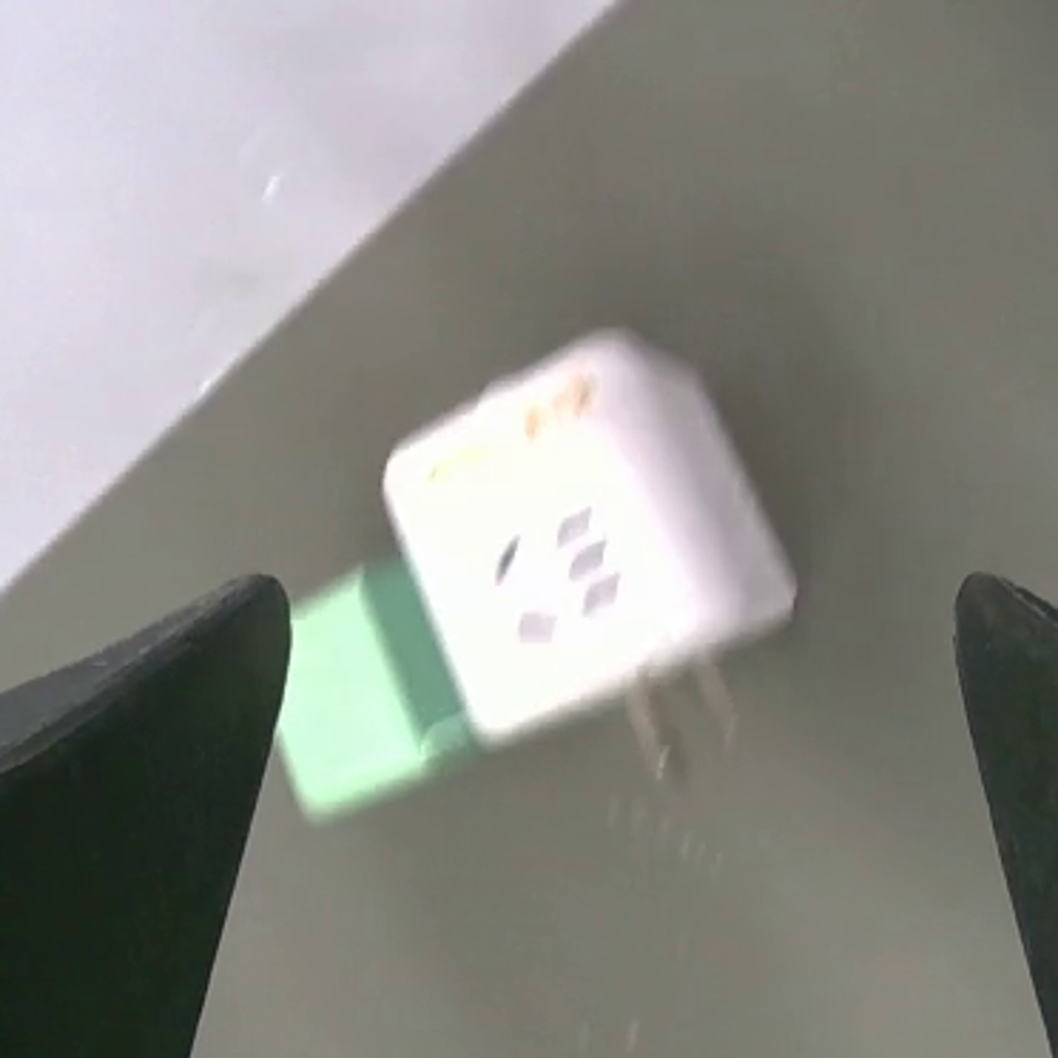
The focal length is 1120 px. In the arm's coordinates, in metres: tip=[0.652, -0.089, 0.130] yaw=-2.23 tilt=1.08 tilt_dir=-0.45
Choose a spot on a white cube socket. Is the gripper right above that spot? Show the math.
White cube socket: pixel (587, 538)
Spot straight below the gripper: (721, 606)
Error right in the picture ~ -0.023 m
Error up in the picture ~ 0.011 m
Picture right, in the arm's axes = (cos(yaw), sin(yaw)) = (cos(-2.23), sin(-2.23)) = (-0.612, -0.790)
Picture up, in the arm's axes = (-sin(yaw), cos(yaw)) = (0.790, -0.612)
Move = error right * picture right + error up * picture up = -0.023 * (-0.612, -0.790) + 0.011 * (0.790, -0.612) = (0.023, 0.011) m
Target = tip + move = (0.652, -0.089) + (0.023, 0.011) = (0.675, -0.078) m
Distance to move = sqrt(0.023**2 + 0.011**2) = 0.025 m
Lined up (within 0.02 m)? 0.025 >= 0.02, so no
